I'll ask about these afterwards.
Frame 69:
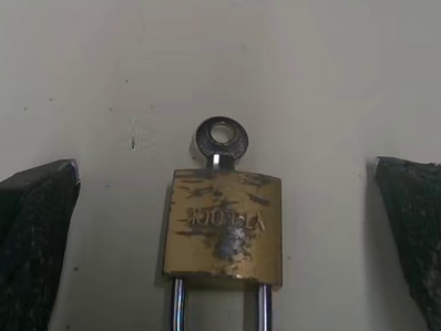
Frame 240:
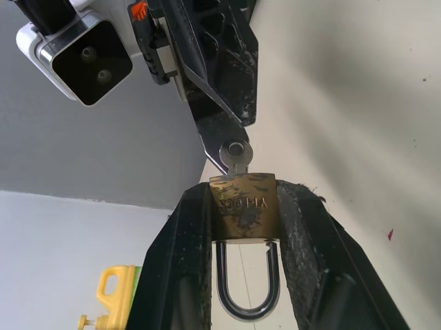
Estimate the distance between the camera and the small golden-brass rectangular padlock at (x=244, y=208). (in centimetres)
around 9.0 centimetres
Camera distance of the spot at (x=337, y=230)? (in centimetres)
around 6.7 centimetres
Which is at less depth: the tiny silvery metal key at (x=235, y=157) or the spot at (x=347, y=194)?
the tiny silvery metal key at (x=235, y=157)
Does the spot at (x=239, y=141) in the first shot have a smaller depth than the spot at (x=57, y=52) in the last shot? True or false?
true
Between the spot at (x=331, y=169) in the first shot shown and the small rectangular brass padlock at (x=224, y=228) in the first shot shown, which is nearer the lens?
the small rectangular brass padlock at (x=224, y=228) in the first shot shown
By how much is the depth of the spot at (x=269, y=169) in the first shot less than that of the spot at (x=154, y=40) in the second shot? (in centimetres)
3.0 centimetres
